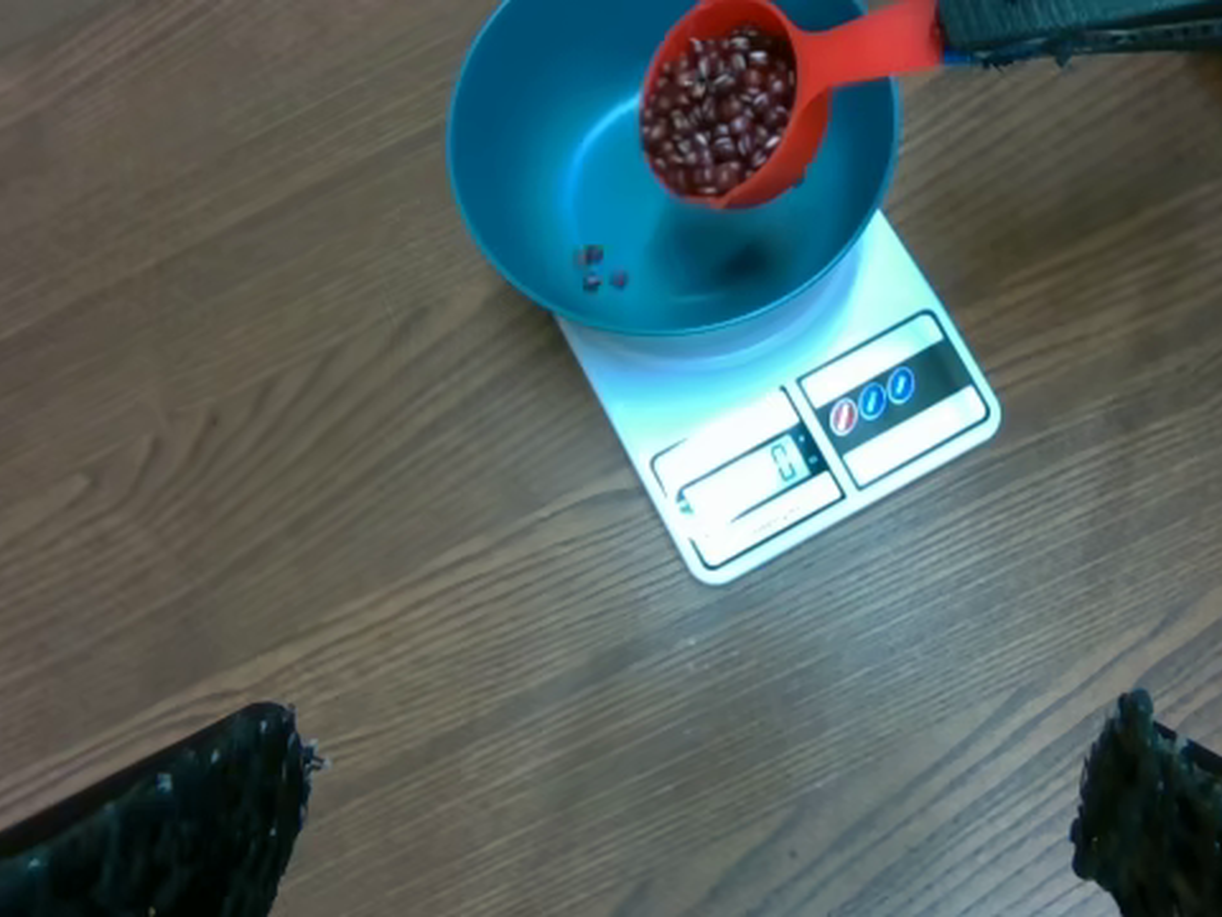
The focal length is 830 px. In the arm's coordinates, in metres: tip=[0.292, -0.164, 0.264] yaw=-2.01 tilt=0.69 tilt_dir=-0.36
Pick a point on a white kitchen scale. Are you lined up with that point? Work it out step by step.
White kitchen scale: pixel (632, 393)
Where the gripper would land, going straight down: (744, 683)
Error right in the picture ≈ -0.048 m
Error up in the picture ≈ 0.123 m
Picture right, in the arm's axes = (cos(yaw), sin(yaw)) = (cos(-2.01), sin(-2.01)) = (-0.425, -0.905)
Picture up, in the arm's axes = (-sin(yaw), cos(yaw)) = (0.905, -0.425)
Move = error right × picture right + error up × picture up = -0.048 × (-0.425, -0.905) + 0.123 × (0.905, -0.425) = (0.132, -0.009) m
New position = tip + move = (0.292, -0.164) + (0.132, -0.009) = (0.424, -0.173) m
Distance to move = √(0.132² + (-0.009)²) = 0.132 m
Lined up (within 0.02 m)? 0.132 ≥ 0.02, so no
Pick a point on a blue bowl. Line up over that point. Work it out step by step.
Blue bowl: pixel (530, 154)
Where the gripper would land, going straight down: (744, 683)
Error right in the picture ≈ -0.087 m
Error up in the picture ≈ 0.216 m
Picture right, in the arm's axes = (cos(yaw), sin(yaw)) = (cos(-2.01), sin(-2.01)) = (-0.425, -0.905)
Picture up, in the arm's axes = (-sin(yaw), cos(yaw)) = (0.905, -0.425)
Move = error right × picture right + error up × picture up = -0.087 × (-0.425, -0.905) + 0.216 × (0.905, -0.425) = (0.232, -0.013) m
New position = tip + move = (0.292, -0.164) + (0.232, -0.013) = (0.524, -0.177) m
Distance to move = √(0.232² + (-0.013)²) = 0.232 m
Lined up to begin with (within 0.02 m)? 0.232 ≥ 0.02, so no
